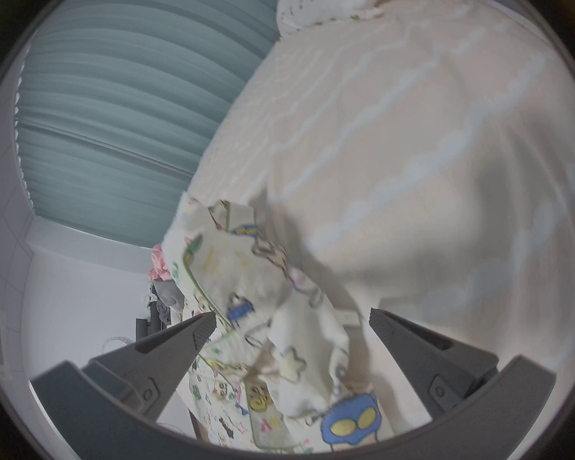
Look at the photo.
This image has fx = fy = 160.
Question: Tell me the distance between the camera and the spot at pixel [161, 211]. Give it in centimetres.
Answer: 171.6

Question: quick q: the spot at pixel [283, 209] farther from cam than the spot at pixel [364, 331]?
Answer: yes

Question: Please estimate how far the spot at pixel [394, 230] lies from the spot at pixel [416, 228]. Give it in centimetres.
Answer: 1.4

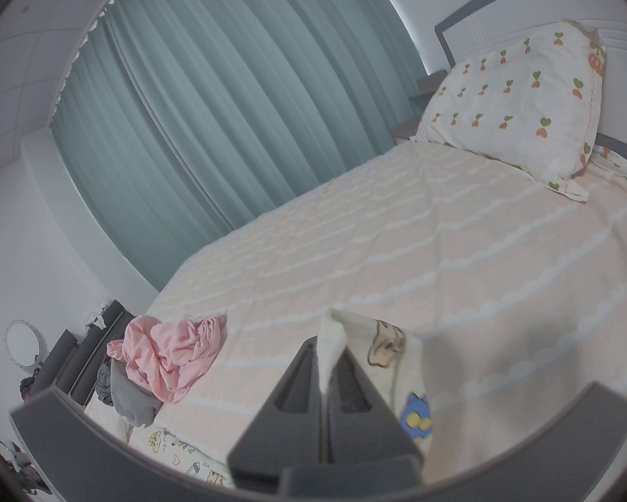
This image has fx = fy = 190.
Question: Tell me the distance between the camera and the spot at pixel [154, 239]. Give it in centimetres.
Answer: 165.8

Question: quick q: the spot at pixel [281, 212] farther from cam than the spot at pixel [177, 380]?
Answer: yes

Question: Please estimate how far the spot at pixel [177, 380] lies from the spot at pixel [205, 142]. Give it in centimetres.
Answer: 135.0

